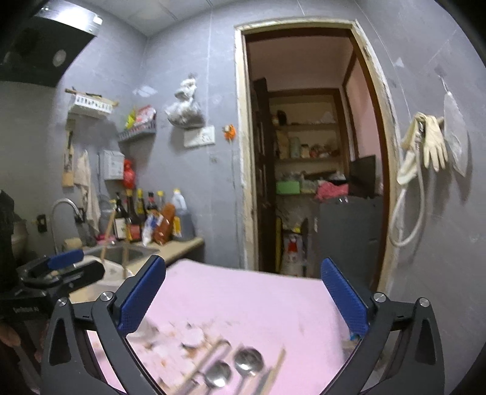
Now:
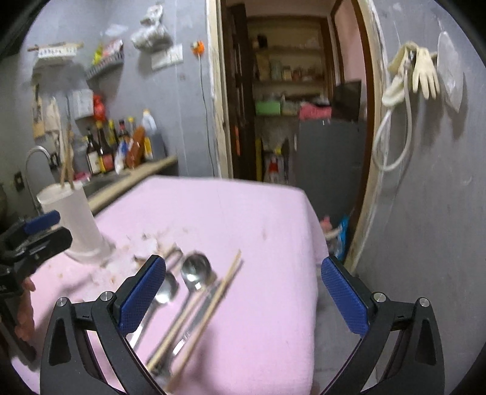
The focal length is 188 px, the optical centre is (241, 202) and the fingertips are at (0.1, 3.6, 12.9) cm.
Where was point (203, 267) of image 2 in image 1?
[255, 360]
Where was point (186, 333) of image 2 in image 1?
out of view
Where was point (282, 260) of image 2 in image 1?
[318, 350]
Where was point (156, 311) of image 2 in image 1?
[212, 391]
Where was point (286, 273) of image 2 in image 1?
[322, 359]
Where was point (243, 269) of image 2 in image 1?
[287, 359]
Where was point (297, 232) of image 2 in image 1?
[328, 326]
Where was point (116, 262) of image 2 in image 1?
[163, 347]
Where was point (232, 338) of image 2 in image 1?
out of view
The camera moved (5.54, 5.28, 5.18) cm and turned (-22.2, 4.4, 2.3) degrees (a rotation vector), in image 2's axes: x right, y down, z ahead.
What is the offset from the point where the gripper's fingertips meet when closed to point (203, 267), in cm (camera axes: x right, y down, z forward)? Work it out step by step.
In image 1: (255, 360)
Lens distortion: too large to triangulate
Estimated depth ≈ 20.5 cm
Right of the camera ≈ -4.4 cm
Down from the camera ≈ 7.6 cm
From the fingertips = (right, down, depth) - fingertips = (-4.4, 7.6, 20.5) - (0.1, 3.6, 12.9) = (-4.5, 4.0, 7.6) cm
If I closed now, would that point be between the fingertips? no
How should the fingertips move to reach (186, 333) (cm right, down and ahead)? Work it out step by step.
In image 1: out of view, so can't triangulate
Estimated depth ≈ 14.9 cm
Right of the camera ≈ -5.5 cm
Down from the camera ≈ 13.1 cm
From the fingertips = (right, down, depth) - fingertips = (-5.5, 13.1, 14.9) - (0.1, 3.6, 12.9) = (-5.6, 9.5, 2.0) cm
If I closed now, would that point be between the fingertips? no
